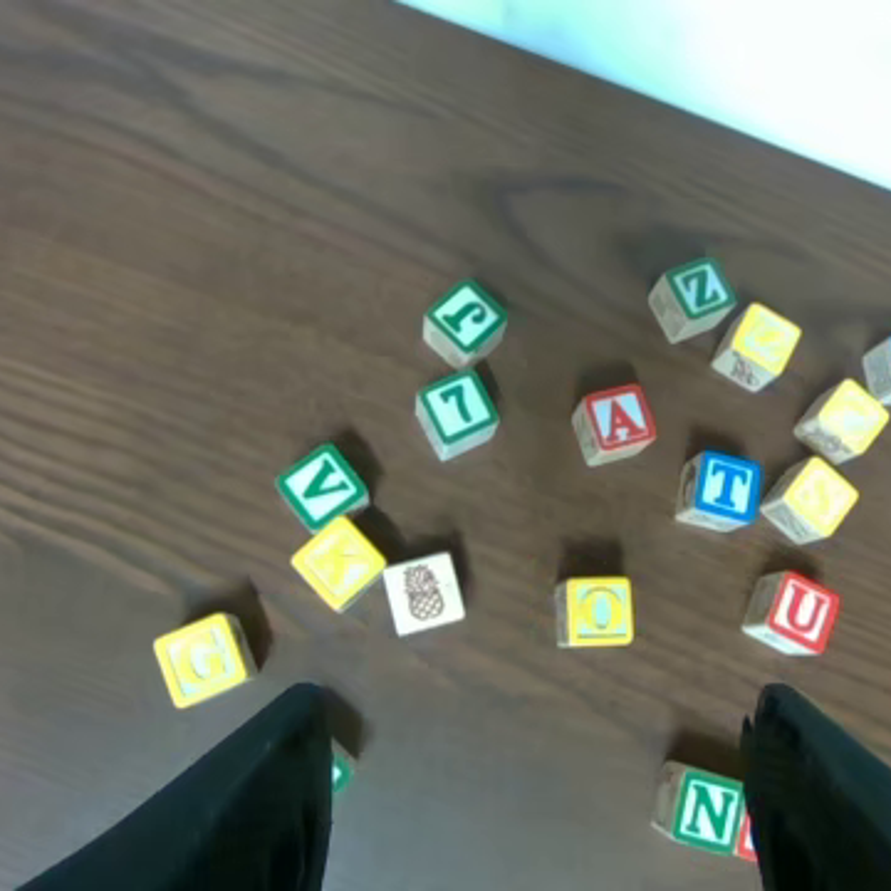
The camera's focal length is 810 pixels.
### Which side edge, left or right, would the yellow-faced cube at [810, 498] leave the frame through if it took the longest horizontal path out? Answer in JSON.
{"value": "left"}

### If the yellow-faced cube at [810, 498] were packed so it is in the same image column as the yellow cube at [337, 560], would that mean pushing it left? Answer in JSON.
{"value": "yes"}

